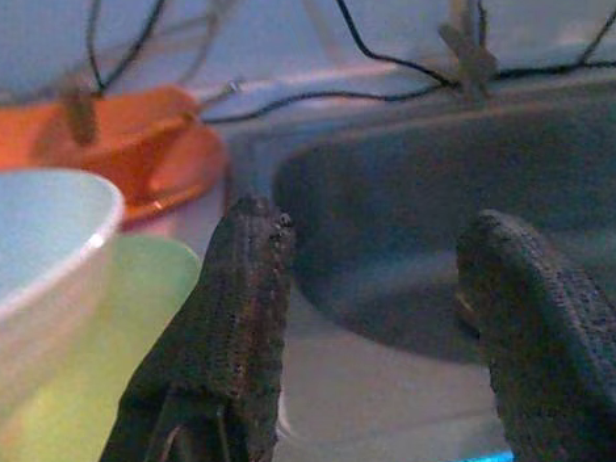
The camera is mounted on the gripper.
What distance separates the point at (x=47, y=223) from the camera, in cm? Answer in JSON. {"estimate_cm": 21.5}
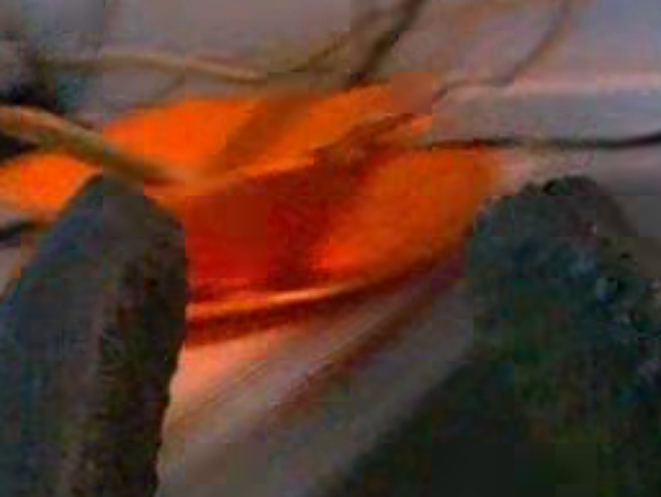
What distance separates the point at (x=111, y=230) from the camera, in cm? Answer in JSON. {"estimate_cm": 8.7}
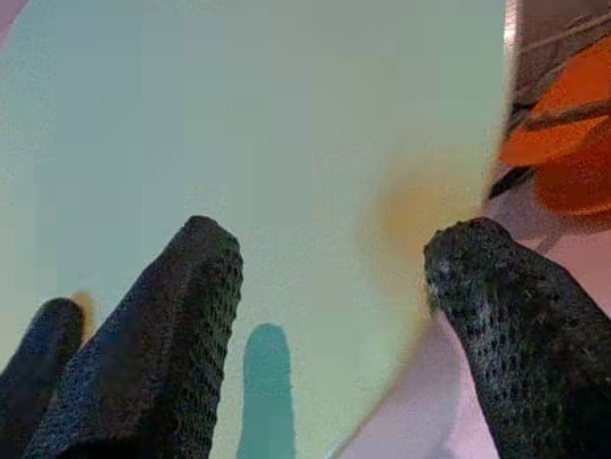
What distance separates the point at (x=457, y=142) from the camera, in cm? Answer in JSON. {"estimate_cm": 11.7}
